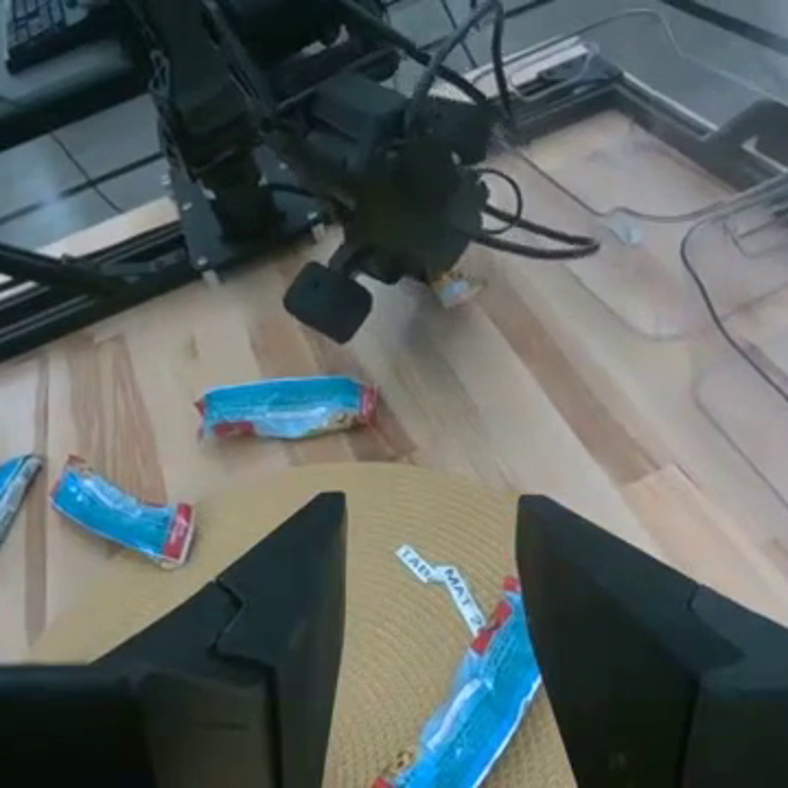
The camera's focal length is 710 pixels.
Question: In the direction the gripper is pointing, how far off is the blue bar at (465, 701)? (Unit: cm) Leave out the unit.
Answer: 16.4

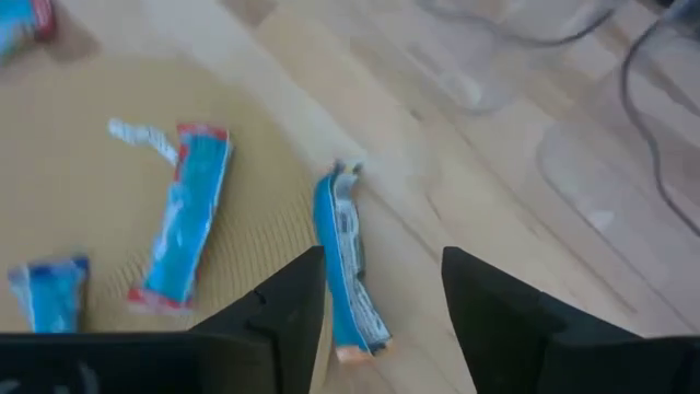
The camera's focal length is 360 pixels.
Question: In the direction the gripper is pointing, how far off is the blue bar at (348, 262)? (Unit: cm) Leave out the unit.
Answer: 10.0

